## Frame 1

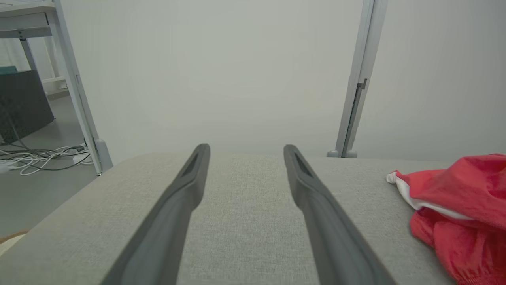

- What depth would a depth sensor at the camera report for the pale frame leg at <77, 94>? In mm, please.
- 762 millimetres
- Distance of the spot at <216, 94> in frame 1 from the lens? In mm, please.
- 678 millimetres
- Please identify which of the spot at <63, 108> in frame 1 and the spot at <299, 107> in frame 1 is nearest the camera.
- The spot at <299, 107> in frame 1
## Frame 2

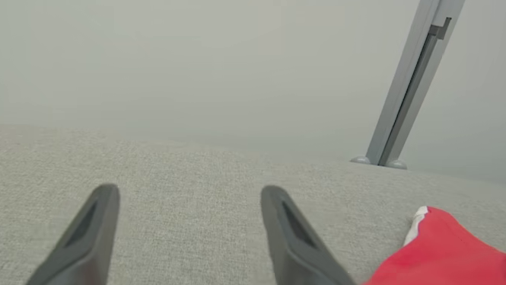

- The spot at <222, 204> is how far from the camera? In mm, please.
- 310 millimetres
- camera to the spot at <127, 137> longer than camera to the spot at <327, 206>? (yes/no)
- Yes
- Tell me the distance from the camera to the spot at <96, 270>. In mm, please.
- 79 millimetres
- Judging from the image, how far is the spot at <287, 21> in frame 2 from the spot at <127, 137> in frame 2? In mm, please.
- 352 millimetres
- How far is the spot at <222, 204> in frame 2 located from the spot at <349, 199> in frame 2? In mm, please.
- 119 millimetres
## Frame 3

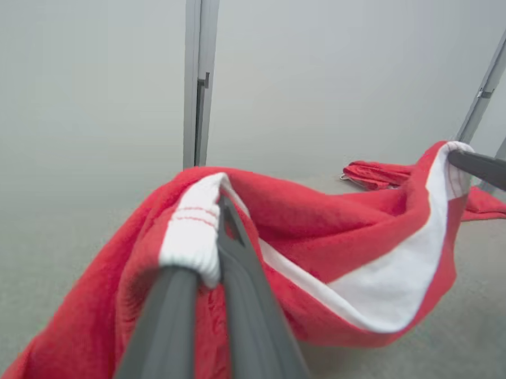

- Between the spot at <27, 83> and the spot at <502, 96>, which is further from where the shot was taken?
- The spot at <502, 96>
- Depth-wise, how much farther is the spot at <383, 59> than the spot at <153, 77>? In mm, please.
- 252 millimetres
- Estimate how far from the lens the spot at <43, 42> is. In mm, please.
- 432 millimetres
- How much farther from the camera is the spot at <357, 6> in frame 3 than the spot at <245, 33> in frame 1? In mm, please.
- 90 millimetres
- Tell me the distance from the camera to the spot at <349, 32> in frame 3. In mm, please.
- 709 millimetres
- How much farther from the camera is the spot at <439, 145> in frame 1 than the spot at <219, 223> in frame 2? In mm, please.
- 398 millimetres
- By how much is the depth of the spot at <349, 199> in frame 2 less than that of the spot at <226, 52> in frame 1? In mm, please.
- 267 millimetres
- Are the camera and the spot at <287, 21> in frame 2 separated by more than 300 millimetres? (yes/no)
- Yes
